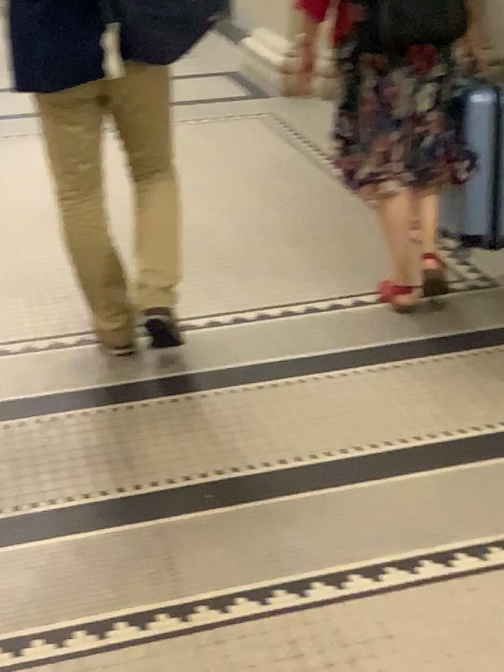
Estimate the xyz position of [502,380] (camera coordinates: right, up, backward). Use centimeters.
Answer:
(69, -12, -343)

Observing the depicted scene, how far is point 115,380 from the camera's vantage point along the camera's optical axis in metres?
3.49

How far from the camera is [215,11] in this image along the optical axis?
10.4 ft

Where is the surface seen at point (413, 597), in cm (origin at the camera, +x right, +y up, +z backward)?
(33, -52, -254)

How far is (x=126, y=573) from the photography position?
8.70 ft

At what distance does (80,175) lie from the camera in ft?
11.4

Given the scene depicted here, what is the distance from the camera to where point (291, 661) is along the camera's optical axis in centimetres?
237

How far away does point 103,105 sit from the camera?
3.39 meters

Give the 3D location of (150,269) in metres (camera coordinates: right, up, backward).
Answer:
(-0.29, 0.19, -3.55)

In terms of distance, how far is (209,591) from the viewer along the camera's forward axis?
2585 mm

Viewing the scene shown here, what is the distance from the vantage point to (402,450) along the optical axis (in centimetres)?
308

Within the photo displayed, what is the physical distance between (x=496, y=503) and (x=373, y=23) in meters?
1.38

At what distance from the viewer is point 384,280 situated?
13.1 ft
